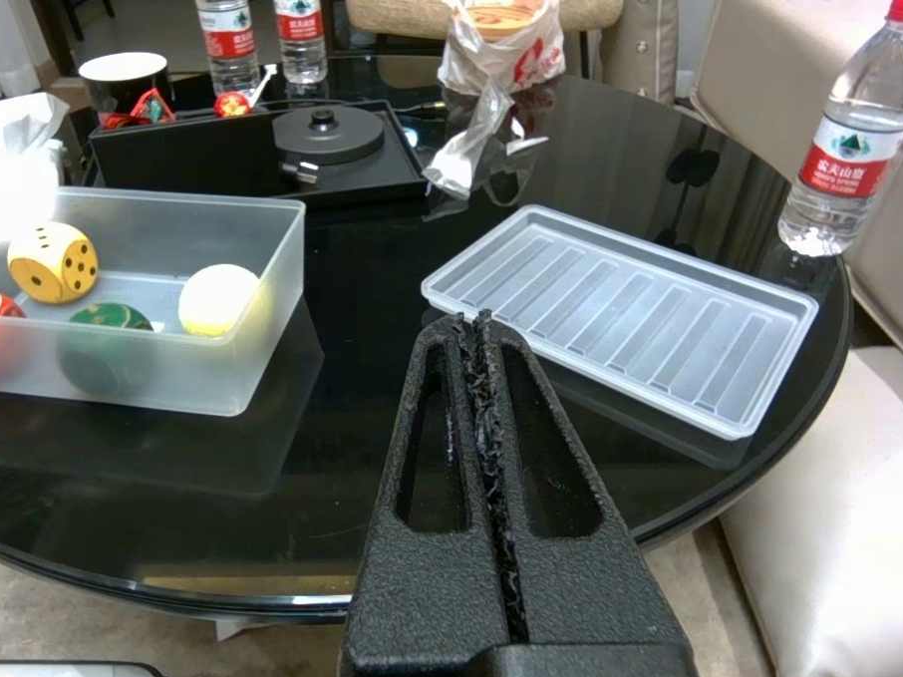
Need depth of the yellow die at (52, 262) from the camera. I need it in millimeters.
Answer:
496 mm, roughly.
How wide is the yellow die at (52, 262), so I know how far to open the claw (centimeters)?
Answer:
roughly 6.4 cm
